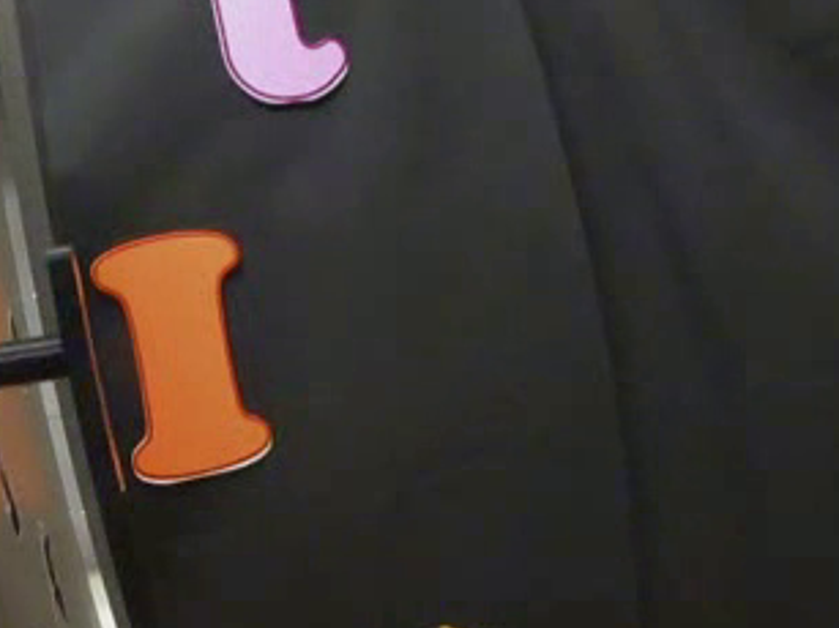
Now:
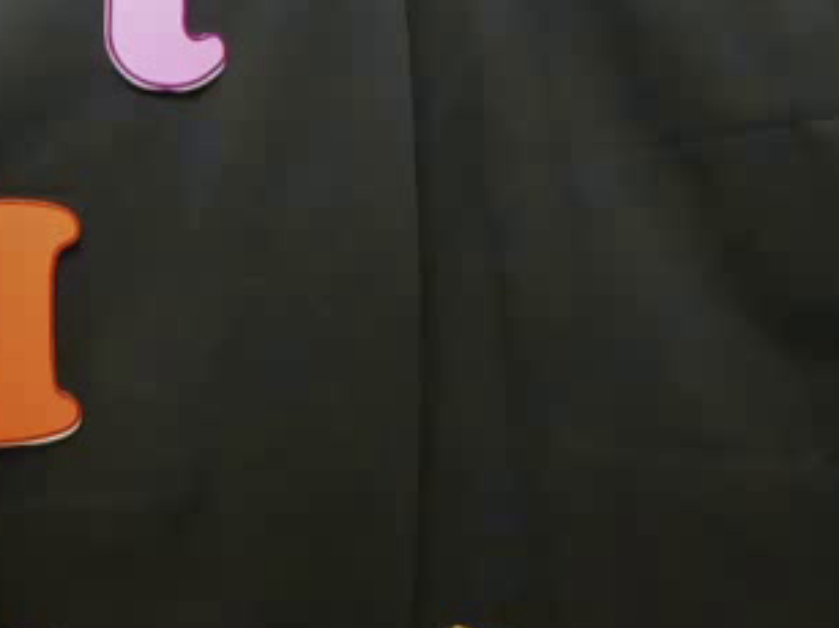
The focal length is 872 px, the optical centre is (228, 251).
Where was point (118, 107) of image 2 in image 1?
[252, 127]
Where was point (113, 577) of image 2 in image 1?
[328, 594]
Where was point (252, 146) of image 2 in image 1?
[392, 140]
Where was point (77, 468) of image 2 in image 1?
[275, 490]
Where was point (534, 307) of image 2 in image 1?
[709, 254]
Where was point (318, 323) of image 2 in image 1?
[497, 305]
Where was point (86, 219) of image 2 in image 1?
[242, 241]
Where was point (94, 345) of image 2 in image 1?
[273, 364]
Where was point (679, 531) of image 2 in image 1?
out of view
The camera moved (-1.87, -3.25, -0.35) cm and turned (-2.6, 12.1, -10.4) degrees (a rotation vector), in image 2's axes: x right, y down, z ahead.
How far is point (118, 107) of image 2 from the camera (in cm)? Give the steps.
Match in image 1: (252, 127)
Lens distortion: too large to triangulate
Estimated depth ~ 83.6 cm
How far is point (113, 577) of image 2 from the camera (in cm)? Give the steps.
Match in image 1: (328, 594)
Lens distortion: too large to triangulate
Estimated depth ~ 83.3 cm
